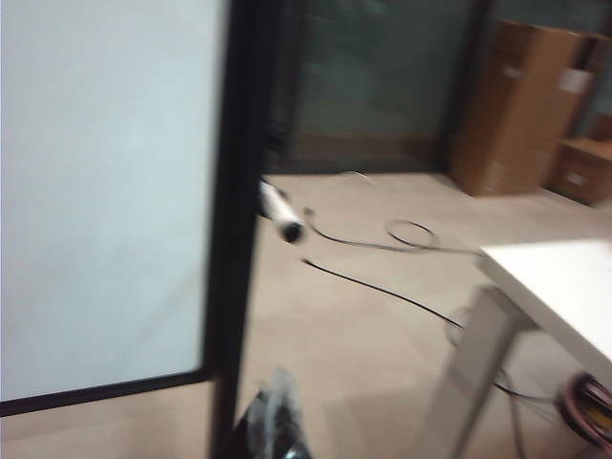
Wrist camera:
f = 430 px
- Measure the gap from the fingertips to the whiteboard near (111,81). Round it.
- 9 inches
